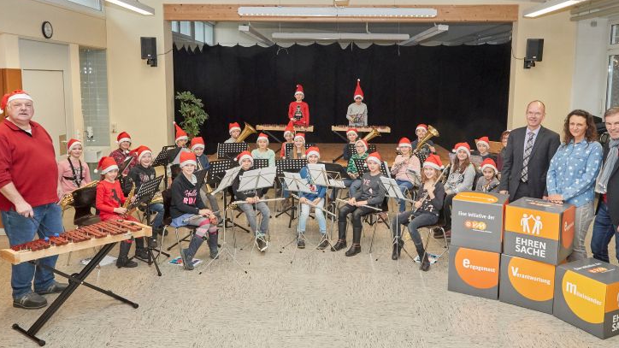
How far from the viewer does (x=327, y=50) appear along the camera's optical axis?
1557cm

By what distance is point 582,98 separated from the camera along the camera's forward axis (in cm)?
1107

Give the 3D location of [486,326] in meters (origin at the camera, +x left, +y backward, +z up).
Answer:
(-1.59, -4.93, -1.36)

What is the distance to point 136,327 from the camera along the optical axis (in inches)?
194

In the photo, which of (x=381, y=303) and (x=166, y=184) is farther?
(x=166, y=184)

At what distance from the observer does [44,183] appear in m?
5.02

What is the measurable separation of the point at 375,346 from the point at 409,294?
3.97 ft

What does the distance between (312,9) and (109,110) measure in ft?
16.1

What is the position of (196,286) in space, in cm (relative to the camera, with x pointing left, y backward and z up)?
(120, -590, -120)

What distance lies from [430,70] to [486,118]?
2052mm

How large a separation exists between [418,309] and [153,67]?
27.3 feet

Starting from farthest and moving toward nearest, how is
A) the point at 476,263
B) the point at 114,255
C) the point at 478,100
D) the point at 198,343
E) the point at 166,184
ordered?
1. the point at 478,100
2. the point at 166,184
3. the point at 114,255
4. the point at 476,263
5. the point at 198,343

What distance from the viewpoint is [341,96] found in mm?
15819

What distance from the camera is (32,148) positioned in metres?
4.92

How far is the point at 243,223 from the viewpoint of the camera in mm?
8366

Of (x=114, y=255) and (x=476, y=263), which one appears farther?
(x=114, y=255)

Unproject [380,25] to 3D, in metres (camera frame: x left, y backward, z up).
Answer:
(-2.18, -17.02, 4.59)

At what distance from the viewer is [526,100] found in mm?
11254

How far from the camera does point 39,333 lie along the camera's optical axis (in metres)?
4.81

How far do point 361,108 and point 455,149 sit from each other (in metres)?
4.81

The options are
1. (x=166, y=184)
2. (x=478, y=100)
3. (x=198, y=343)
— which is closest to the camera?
(x=198, y=343)

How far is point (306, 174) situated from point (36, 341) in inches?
162

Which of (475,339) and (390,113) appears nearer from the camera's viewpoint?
(475,339)
